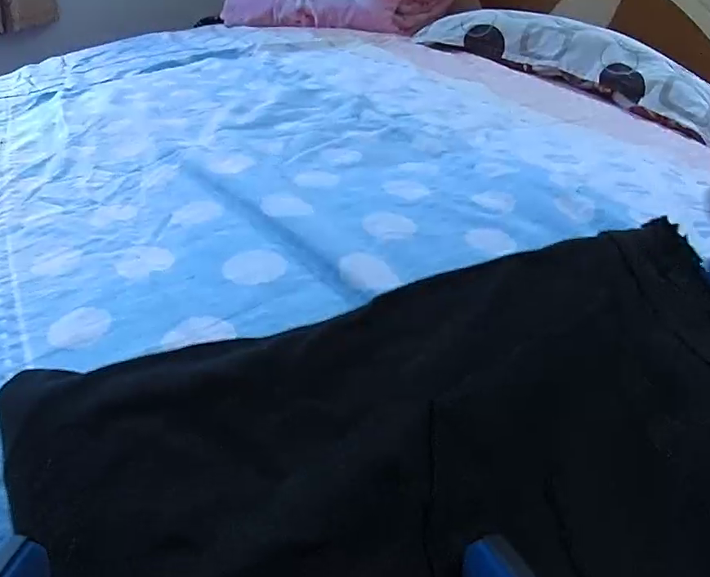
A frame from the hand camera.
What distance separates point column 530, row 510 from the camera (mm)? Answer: ~123 millimeters
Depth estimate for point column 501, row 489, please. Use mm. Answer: ~124 millimeters
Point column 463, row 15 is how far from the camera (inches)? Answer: ~35.0 inches
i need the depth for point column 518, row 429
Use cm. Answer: ~13.6 centimeters
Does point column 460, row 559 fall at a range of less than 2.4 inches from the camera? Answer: No
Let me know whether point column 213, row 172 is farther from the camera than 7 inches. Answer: Yes
